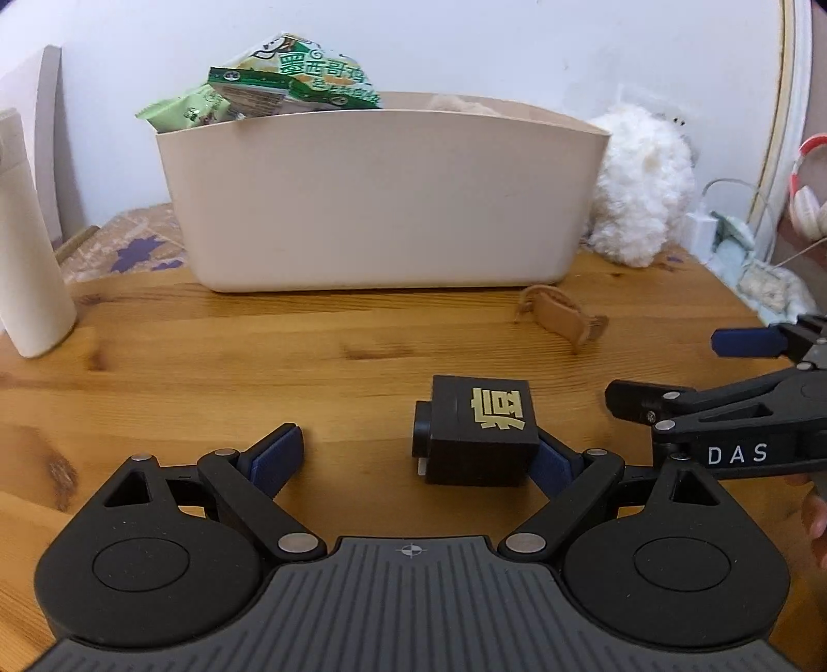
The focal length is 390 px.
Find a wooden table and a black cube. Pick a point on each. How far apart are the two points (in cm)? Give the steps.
Wooden table: pixel (258, 356), depth ~ 20.9 cm
Black cube: pixel (480, 431), depth ~ 12.5 cm
Difference in the image plane ~ 11.3 cm
Depth difference = 20.9 - 12.5 = 8.4 cm
Total distance = sqrt(difference in the image plane**2 + depth difference**2) = sqrt(11.3**2 + 8.4**2) = 14.1 cm
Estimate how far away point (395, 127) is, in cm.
16.3
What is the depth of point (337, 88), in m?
0.145
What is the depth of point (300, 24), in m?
0.289
